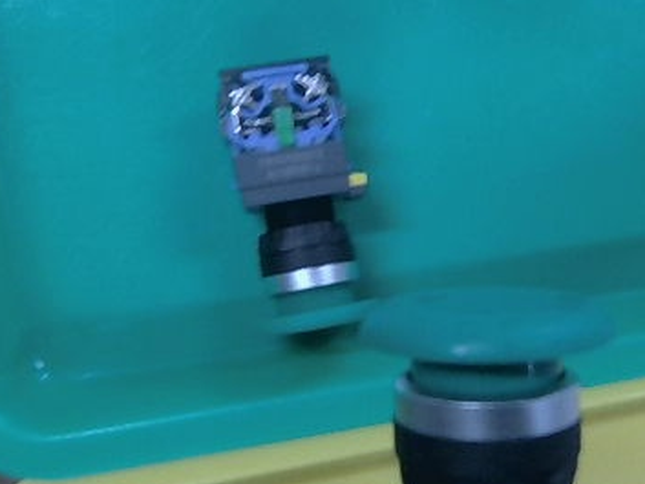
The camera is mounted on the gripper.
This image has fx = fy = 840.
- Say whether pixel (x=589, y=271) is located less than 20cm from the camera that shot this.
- no
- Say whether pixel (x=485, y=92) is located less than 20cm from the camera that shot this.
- no
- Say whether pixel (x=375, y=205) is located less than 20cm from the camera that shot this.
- no
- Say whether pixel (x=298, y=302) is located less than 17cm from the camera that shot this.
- no
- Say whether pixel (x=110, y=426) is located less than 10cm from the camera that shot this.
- no
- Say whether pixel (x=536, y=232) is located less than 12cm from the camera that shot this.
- no
